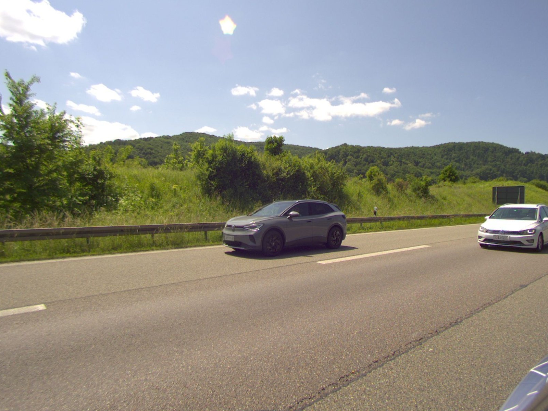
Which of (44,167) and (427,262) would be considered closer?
(427,262)

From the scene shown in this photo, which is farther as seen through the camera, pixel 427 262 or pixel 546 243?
pixel 546 243

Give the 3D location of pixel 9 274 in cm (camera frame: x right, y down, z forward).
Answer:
(-551, 138, 700)

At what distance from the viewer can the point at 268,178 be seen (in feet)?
71.4

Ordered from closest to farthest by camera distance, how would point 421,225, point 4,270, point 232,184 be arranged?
point 4,270
point 232,184
point 421,225

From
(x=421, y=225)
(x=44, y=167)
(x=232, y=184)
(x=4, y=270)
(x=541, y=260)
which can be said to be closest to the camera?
(x=4, y=270)

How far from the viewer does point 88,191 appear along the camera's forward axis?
16.0 m

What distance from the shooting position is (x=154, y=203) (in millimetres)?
17471

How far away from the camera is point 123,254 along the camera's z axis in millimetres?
9713

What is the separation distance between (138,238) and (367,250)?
729cm

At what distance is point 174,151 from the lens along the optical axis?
28.6m

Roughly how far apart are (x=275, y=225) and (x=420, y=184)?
95.2 ft

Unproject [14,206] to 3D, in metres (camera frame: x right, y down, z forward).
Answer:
(-11.73, 0.06, 15.15)

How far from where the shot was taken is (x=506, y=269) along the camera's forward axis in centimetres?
786

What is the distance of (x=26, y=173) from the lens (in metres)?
12.8

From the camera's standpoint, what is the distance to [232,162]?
20.4 meters

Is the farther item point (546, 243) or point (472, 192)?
point (472, 192)

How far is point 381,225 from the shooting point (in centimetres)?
1983

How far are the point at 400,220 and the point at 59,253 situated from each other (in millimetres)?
18569

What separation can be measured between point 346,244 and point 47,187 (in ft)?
39.4

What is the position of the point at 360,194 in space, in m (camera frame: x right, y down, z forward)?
(7.07, -0.91, 27.85)

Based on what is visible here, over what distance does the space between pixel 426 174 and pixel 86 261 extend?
3400 centimetres

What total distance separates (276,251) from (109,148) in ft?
83.5
